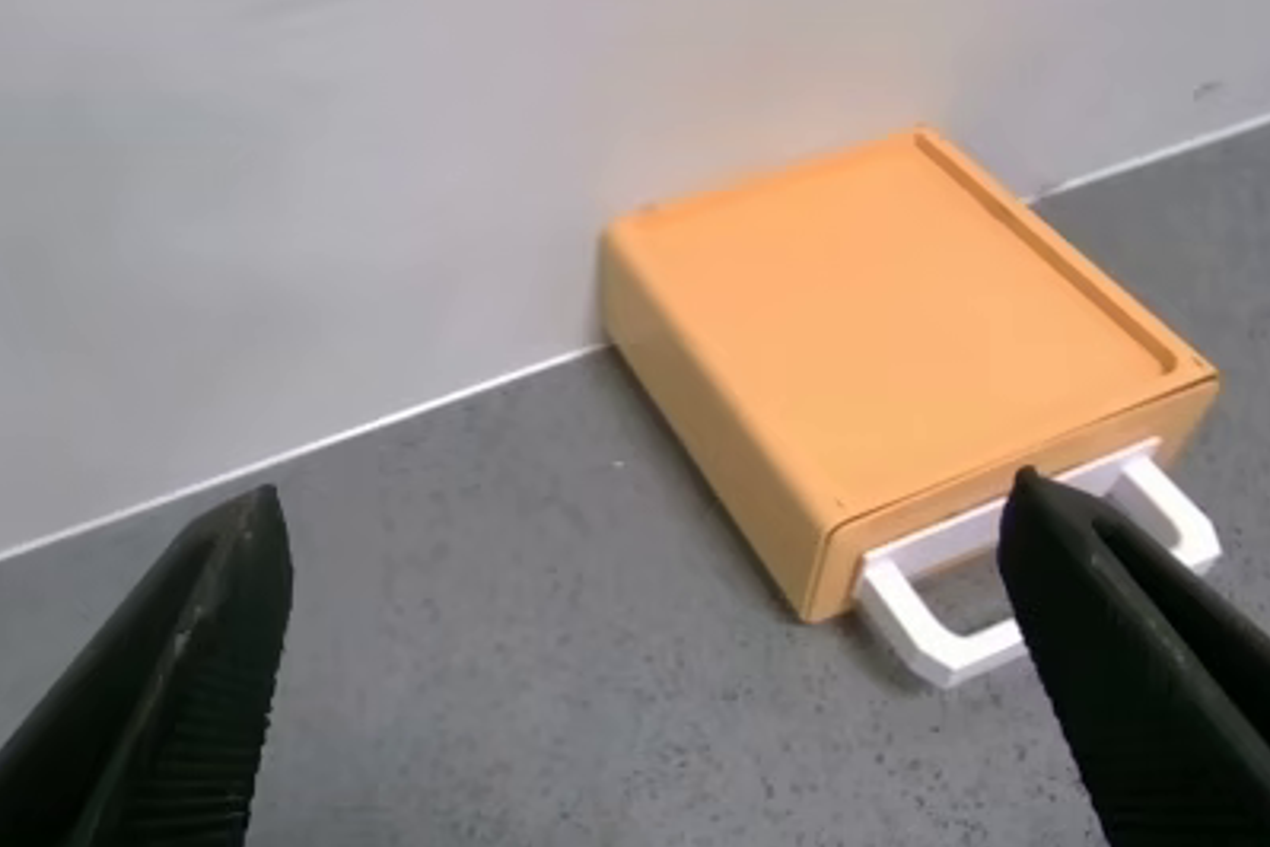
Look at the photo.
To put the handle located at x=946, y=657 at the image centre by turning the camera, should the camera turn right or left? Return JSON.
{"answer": "right"}
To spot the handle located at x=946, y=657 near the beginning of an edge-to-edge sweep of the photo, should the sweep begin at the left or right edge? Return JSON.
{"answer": "right"}
